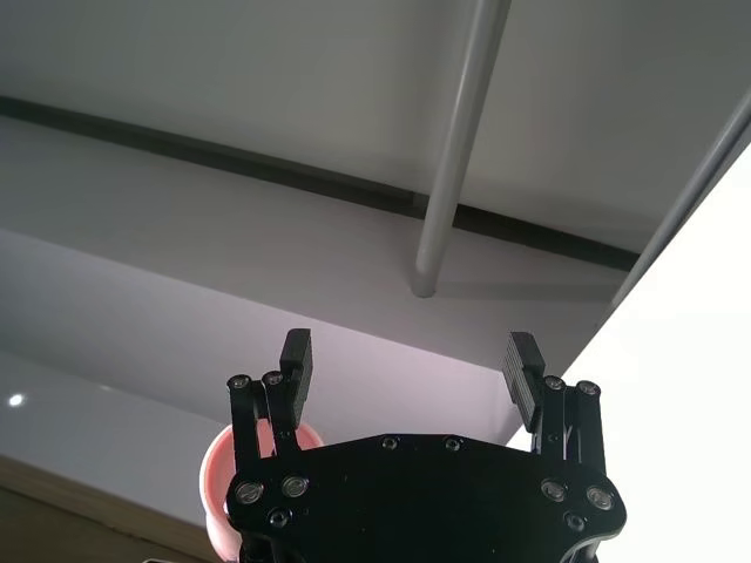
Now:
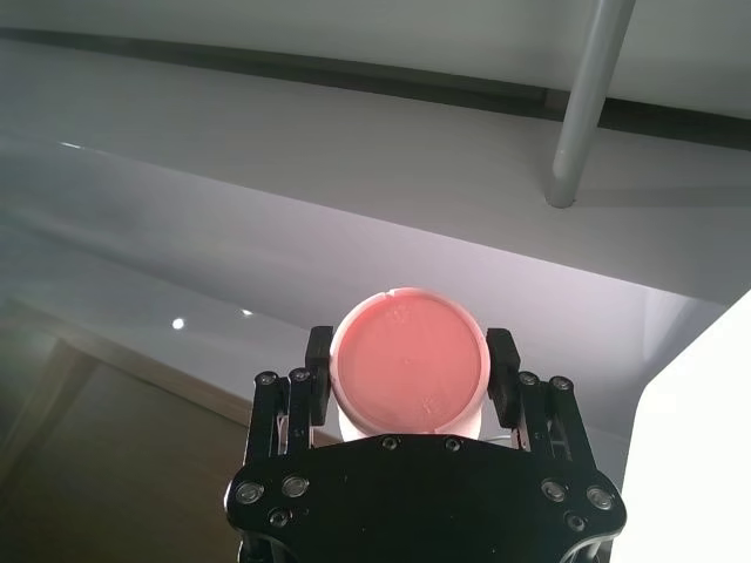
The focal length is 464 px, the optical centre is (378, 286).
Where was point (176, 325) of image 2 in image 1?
[14, 401]
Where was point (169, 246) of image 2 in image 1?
[16, 315]
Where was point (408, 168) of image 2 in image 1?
[288, 252]
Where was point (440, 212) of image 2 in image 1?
[316, 297]
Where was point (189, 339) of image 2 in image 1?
[29, 420]
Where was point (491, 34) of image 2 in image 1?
[366, 142]
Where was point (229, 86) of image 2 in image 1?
[107, 155]
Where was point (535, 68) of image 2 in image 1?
[403, 174]
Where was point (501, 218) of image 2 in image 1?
[371, 305]
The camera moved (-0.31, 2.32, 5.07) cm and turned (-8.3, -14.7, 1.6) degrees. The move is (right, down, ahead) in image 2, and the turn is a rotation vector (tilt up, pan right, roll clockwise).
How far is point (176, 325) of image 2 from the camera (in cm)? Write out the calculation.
Match in image 1: (14, 401)
Lens distortion: small
With the camera's turn undone = (14, 401) rotated by (8.3, 14.7, -1.6) degrees = (185, 327)
Disparity in x = 185 − 176 = 9 px, too small to triangulate
Depth ≈ 142.8 cm
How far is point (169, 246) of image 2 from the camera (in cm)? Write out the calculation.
Match in image 1: (16, 315)
Lens distortion: small
With the camera's turn undone = (16, 315) rotated by (8.3, 14.7, -1.6) degrees = (178, 255)
Disparity in x = 178 − 169 = 9 px, too small to triangulate
Depth ≈ 126.3 cm
